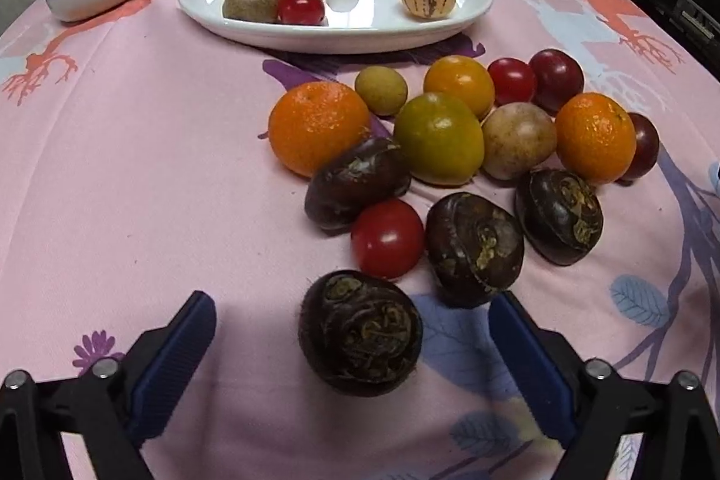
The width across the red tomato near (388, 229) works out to 27 mm.
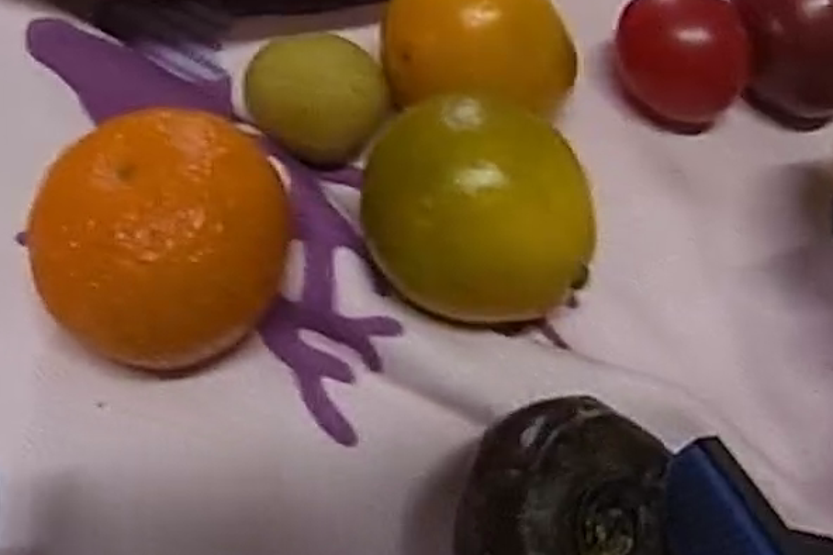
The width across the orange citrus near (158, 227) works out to 43 mm.
